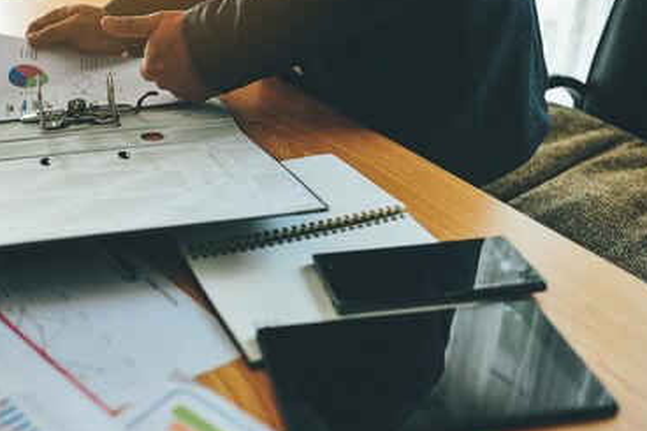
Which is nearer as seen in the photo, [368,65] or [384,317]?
[384,317]

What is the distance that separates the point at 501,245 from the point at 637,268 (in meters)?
0.47

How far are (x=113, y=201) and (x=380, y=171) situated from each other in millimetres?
289

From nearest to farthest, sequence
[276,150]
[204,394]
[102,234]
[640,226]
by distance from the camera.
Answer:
[204,394] → [102,234] → [276,150] → [640,226]

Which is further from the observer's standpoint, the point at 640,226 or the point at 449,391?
the point at 640,226

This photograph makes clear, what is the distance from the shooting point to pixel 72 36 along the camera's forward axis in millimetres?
1070

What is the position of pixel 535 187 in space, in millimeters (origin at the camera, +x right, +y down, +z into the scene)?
(316, -44, 1296)

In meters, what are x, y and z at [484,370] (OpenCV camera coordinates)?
(0.10, 0.09, 0.53)

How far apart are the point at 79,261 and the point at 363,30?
44 cm

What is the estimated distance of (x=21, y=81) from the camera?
38.2 inches

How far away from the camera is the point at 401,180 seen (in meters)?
0.81

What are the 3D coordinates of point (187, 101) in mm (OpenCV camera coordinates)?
(-158, -133, 955)

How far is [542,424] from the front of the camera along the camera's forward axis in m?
0.50

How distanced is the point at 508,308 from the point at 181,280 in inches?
9.1

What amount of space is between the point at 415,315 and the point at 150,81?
1.83 feet

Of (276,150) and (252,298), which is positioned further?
(276,150)

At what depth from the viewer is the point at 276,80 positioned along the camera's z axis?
1.11m

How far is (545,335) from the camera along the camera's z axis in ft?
1.86

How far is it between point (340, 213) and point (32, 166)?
0.92 feet

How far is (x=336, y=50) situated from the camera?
1.03m

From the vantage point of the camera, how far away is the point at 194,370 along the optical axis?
520mm

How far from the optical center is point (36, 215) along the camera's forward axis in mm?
617

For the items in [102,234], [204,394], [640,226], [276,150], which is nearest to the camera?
[204,394]
